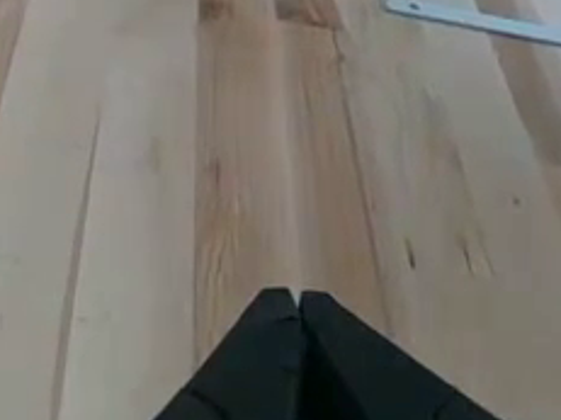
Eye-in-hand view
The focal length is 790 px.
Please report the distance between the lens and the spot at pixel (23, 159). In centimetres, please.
31.8 cm
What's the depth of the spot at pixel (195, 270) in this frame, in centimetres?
30.5 cm
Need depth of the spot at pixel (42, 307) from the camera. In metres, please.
0.276 m
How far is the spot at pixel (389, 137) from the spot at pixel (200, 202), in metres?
0.111 m
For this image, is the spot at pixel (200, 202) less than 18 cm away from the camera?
no
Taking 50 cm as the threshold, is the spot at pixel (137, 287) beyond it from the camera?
no
